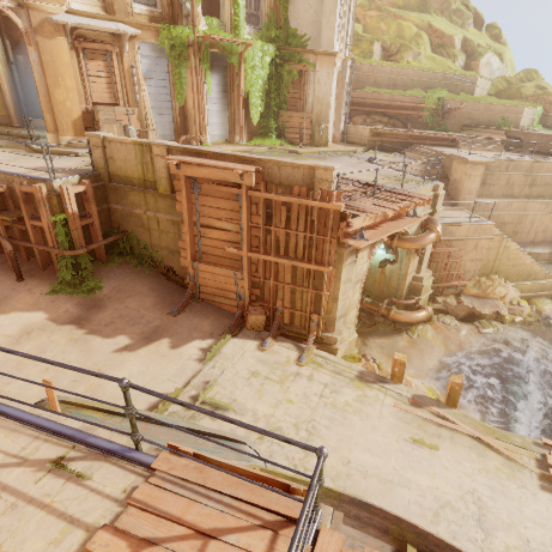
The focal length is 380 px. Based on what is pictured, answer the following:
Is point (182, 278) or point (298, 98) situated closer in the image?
point (182, 278)

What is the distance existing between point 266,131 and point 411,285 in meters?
11.9

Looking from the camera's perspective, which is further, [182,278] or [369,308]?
[369,308]

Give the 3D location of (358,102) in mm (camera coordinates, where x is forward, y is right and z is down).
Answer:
(26063, 5592, -11250)

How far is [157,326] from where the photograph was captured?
39.6ft

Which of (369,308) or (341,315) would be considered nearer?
(341,315)

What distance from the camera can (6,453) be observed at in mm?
4141

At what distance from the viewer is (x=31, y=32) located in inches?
604

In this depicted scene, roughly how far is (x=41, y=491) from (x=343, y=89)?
2478 cm

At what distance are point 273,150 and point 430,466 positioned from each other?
55.0 ft

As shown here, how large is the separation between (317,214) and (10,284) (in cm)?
978

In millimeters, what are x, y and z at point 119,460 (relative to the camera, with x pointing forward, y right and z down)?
(4028, -1621, 1946)

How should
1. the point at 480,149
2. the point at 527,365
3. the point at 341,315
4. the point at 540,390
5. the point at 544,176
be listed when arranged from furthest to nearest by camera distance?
the point at 480,149 > the point at 544,176 > the point at 527,365 > the point at 540,390 > the point at 341,315

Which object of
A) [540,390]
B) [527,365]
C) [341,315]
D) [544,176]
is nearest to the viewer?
[341,315]

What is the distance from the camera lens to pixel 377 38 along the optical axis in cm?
2963

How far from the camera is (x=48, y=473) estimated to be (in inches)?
154

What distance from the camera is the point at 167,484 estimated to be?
12.2 feet

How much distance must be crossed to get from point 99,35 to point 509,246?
20.3m

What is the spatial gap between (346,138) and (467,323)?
14.1 m

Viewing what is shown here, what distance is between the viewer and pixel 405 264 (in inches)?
639

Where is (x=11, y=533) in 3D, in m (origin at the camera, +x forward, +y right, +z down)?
(3.36, -2.27, 2.24)

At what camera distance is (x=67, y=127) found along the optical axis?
16716 millimetres

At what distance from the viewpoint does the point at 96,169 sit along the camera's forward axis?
13.7m
